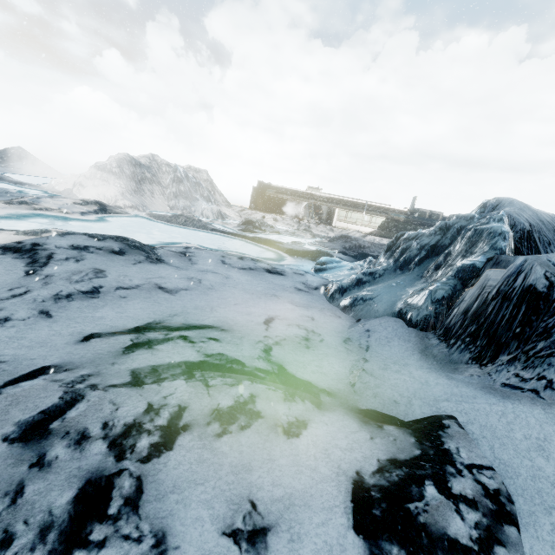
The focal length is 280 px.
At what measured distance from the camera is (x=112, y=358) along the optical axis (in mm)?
4848

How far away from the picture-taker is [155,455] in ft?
10.3

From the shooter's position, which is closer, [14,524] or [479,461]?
[14,524]

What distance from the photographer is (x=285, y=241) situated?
27484 millimetres

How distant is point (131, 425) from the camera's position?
134 inches

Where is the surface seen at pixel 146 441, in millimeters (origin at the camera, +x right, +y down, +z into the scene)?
(-1530, 1914, 3232)

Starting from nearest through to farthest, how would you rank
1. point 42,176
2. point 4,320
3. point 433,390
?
point 433,390 → point 4,320 → point 42,176

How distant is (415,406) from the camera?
15.8 ft

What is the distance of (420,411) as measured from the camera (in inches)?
185

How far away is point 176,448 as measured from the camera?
10.7ft

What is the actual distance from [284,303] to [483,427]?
641 cm

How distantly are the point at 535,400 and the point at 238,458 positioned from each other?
4843mm

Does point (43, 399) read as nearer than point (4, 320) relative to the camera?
Yes

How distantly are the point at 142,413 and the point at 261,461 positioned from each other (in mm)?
1637

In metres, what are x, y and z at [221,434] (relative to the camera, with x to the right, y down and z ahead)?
(-0.72, 2.02, 3.58)

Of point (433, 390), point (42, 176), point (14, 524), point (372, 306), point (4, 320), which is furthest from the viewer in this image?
point (42, 176)

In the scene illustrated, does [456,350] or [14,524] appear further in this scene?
[456,350]

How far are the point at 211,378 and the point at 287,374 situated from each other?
1.61 meters

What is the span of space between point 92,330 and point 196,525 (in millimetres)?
4764

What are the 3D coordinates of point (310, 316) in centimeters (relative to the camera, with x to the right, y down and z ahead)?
(104, 127, 891)

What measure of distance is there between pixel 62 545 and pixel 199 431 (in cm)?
147

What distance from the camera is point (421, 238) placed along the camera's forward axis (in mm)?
10875

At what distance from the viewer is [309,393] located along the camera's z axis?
484cm
